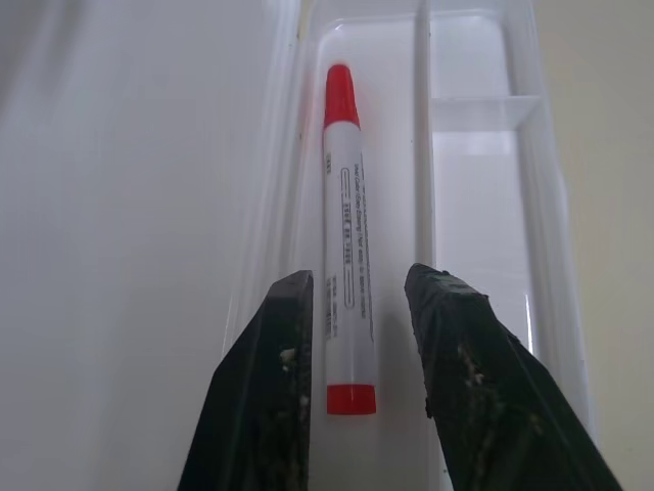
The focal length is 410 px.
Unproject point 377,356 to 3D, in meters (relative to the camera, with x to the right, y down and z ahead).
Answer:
(0.015, 0.032, 0.121)

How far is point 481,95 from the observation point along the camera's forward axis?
0.149 metres

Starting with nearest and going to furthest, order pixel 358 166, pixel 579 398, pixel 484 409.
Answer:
1. pixel 484 409
2. pixel 579 398
3. pixel 358 166

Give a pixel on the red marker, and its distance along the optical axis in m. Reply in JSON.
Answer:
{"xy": [345, 240], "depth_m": 0.128}

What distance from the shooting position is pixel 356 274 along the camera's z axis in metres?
0.124

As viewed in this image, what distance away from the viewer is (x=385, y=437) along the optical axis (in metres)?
0.112

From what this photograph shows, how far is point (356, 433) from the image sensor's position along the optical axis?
0.114m

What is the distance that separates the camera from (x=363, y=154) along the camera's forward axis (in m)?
0.148

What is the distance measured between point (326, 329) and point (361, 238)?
0.030m

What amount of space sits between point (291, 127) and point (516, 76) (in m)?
0.087

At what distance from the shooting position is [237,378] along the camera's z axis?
0.062 metres

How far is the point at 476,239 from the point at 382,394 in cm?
5.6

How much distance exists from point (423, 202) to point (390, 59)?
65 millimetres

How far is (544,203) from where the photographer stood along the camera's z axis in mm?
133

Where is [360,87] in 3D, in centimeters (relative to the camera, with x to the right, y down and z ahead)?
(1.3, -6.3, 16.0)

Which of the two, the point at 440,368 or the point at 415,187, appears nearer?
the point at 440,368

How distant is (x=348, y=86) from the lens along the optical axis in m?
0.152

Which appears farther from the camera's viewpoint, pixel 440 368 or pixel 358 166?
pixel 358 166
